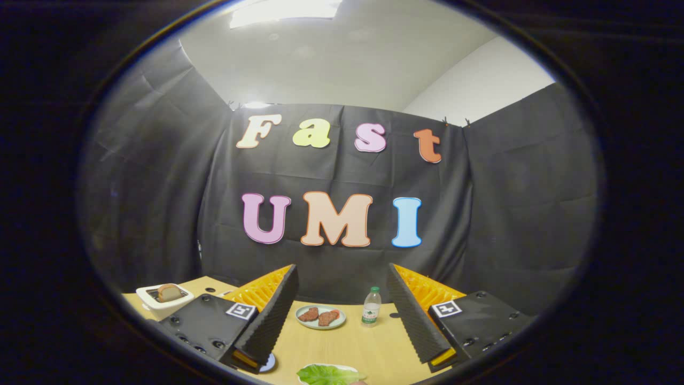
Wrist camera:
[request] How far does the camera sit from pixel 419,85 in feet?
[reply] 6.0 feet
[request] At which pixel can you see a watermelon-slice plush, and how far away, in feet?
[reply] watermelon-slice plush not visible
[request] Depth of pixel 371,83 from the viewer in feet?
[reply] 6.3 feet
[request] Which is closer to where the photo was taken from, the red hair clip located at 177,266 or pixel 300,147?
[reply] no red hair clip in this image
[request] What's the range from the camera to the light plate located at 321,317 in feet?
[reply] 1.8 feet
